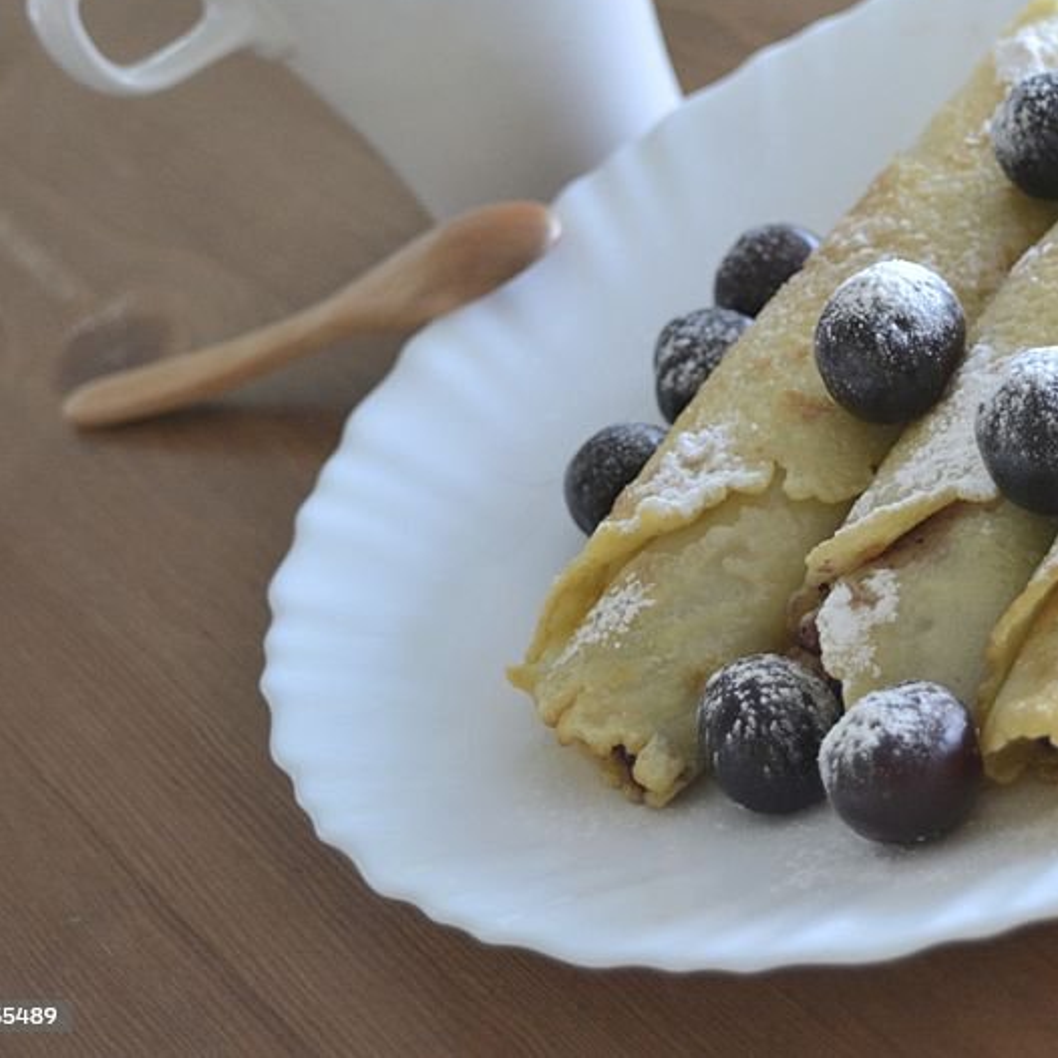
more remote of the blueberry located at <1054, 427> and the wooden spoon: The wooden spoon.
